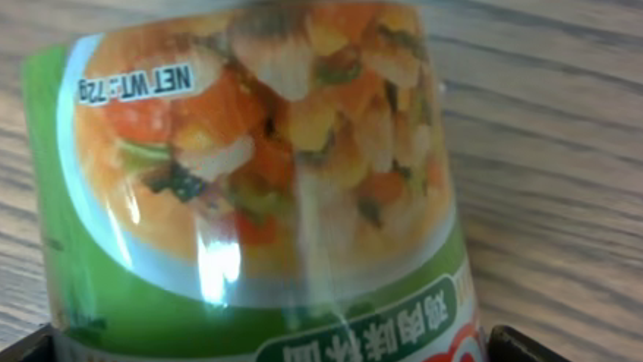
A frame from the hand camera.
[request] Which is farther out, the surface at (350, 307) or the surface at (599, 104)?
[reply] surface at (599, 104)
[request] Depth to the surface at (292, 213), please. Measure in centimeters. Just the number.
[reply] 6.6
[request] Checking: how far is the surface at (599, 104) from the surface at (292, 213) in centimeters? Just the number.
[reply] 10.1
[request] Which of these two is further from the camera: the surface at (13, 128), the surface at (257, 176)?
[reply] surface at (13, 128)
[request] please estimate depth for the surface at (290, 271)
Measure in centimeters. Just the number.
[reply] 6.6
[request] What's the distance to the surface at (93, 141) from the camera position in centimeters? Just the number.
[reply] 6.7
